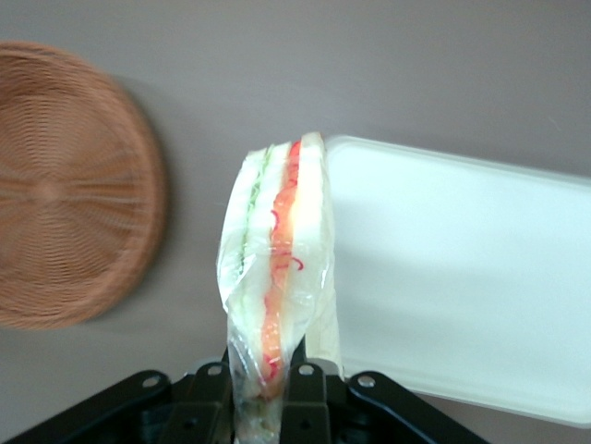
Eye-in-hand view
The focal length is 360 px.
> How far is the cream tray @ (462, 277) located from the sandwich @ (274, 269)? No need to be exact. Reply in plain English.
The straight-line distance between the cream tray @ (462, 277) and the sandwich @ (274, 269) is 32 cm.
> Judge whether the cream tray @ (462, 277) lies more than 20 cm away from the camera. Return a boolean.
true
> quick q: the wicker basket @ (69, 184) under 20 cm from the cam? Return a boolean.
false
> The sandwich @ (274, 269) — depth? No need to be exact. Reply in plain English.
Measured from the camera, the sandwich @ (274, 269) is 14 cm away.
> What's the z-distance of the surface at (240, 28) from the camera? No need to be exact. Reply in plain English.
The range from the camera to the surface at (240, 28) is 38 cm.
